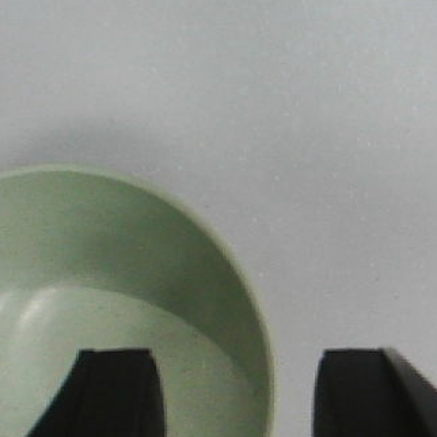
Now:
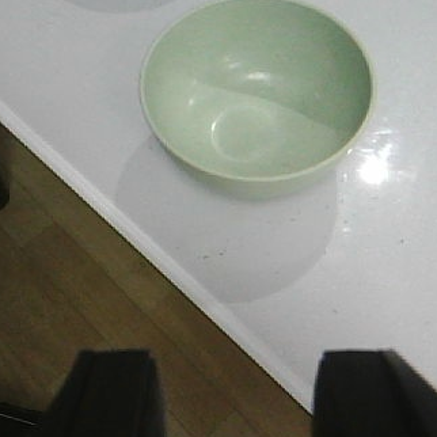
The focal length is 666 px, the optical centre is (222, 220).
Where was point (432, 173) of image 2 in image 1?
hidden
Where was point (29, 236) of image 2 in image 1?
out of view
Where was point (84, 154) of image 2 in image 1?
out of view
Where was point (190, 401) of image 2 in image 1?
hidden
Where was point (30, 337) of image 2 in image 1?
hidden
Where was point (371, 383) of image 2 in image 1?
on the gripper
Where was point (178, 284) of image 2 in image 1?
out of view
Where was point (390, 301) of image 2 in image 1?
out of view
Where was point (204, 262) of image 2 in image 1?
out of view
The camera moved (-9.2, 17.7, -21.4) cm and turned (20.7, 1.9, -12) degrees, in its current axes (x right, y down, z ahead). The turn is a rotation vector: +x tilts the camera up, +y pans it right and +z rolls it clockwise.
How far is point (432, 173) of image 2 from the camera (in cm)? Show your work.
In image 1: hidden, so can't triangulate
Depth ≈ 41.9 cm
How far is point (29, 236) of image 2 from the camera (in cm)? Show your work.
In image 1: out of view, so can't triangulate
Depth ≈ 120.4 cm
